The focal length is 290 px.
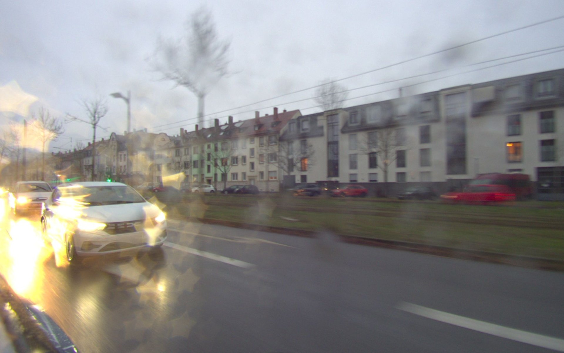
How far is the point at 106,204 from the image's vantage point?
667 cm

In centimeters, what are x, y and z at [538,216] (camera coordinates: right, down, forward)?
(981, 149, 1102)

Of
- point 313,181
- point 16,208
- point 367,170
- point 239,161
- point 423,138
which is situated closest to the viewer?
point 16,208

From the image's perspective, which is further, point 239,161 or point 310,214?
point 239,161

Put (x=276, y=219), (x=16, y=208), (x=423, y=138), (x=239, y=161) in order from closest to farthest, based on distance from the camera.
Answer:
(x=276, y=219) → (x=16, y=208) → (x=423, y=138) → (x=239, y=161)

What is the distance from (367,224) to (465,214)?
6.05 meters

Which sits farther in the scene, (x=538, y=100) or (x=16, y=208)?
(x=538, y=100)

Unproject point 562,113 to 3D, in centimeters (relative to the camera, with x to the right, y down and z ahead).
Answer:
(2782, -587, 2867)

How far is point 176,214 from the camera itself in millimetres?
12111

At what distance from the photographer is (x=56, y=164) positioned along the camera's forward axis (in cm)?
6272

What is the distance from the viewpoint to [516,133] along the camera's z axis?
101 ft

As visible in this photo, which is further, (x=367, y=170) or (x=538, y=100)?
(x=367, y=170)

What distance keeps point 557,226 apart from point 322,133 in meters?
38.0

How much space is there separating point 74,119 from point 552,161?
4224 cm

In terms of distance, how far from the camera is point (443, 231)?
23.7ft

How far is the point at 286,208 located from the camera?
1484 cm

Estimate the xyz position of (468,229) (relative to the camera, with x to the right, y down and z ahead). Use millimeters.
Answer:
(4856, 1329, 7461)

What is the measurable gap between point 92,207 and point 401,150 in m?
38.0

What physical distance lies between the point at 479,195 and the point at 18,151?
50.3 metres

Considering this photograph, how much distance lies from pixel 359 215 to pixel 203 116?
7699 millimetres

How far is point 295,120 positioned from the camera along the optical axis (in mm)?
49890

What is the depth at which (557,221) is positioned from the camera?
30.4 ft

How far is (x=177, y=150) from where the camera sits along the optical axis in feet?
234
